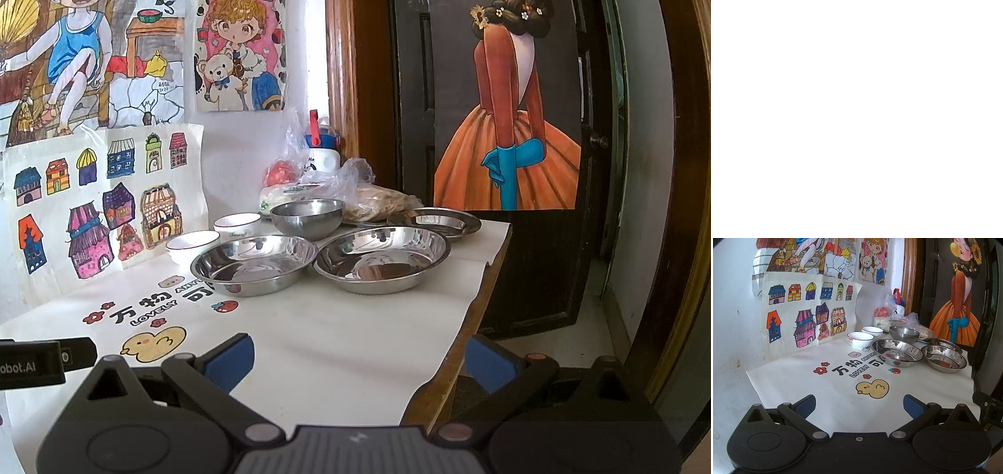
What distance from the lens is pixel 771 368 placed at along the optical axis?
284 mm

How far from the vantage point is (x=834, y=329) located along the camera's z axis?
469 millimetres

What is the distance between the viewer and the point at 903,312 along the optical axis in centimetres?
67.4

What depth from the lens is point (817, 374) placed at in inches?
11.41

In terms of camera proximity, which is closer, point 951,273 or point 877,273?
point 877,273

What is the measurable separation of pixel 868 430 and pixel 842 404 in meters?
0.066

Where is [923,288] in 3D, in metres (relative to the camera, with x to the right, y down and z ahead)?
(0.457, -0.531, 0.782)

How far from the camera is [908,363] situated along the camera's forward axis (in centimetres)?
32.6

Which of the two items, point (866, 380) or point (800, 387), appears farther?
point (866, 380)

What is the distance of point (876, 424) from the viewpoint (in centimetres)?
19.0

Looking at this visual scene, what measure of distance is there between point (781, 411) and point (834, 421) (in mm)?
126

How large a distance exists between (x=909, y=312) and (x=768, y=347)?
0.727 metres

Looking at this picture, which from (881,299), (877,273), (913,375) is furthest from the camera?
(881,299)

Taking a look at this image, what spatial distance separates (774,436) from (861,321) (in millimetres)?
592

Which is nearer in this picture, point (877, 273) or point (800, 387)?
point (800, 387)

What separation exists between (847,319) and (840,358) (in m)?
0.213

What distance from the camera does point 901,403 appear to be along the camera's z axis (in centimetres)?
23.4

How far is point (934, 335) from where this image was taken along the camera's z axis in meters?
0.599

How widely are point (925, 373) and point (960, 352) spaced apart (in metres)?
0.310

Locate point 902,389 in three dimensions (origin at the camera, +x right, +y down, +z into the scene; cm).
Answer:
(9.0, 5.5, 27.0)

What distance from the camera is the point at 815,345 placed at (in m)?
0.429

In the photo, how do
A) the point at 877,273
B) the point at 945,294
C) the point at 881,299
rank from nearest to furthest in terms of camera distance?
1. the point at 877,273
2. the point at 881,299
3. the point at 945,294

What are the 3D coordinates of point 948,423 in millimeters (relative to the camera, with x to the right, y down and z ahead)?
(52, 35, 60)
